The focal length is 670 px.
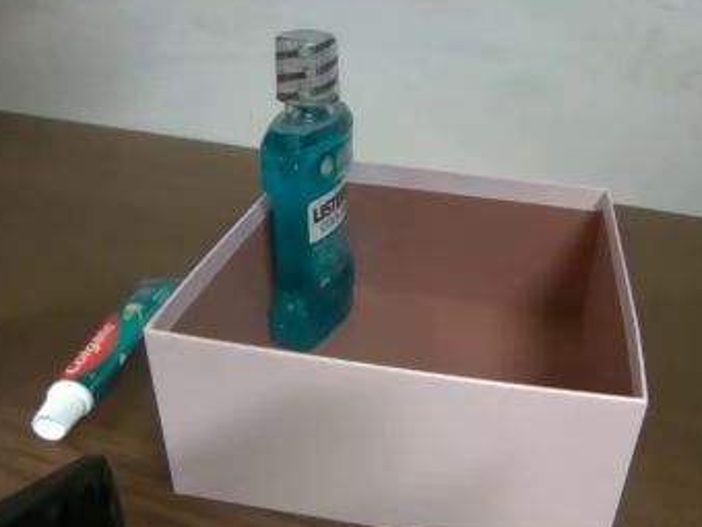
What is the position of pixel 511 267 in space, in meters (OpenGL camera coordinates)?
(0.102, -0.003, -0.416)

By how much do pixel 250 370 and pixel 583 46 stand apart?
0.42 m

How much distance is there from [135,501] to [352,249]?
19.4 cm

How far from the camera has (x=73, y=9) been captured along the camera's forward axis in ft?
2.29

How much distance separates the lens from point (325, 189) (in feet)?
1.16

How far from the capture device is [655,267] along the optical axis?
0.49 meters

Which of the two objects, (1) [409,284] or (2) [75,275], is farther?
(2) [75,275]

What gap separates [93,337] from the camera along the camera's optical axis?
390 millimetres

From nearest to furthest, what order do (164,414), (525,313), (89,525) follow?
(89,525), (164,414), (525,313)

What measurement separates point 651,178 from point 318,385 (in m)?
0.44

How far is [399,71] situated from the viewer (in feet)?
1.99

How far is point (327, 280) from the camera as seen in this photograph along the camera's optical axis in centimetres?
38.5

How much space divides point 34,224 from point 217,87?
0.23 meters

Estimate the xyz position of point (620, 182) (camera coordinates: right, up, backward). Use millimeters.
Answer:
(245, 73, -580)

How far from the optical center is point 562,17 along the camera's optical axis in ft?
1.74

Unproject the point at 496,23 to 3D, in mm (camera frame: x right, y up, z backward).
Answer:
(125, 204, -554)

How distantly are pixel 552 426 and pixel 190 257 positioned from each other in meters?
0.33

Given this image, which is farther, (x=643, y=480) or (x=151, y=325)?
(x=643, y=480)

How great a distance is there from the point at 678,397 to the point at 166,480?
0.27m

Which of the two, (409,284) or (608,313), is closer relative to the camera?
(608,313)

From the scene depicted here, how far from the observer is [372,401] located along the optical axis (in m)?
0.25

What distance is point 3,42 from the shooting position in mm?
748

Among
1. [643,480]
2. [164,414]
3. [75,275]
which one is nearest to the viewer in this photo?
[164,414]
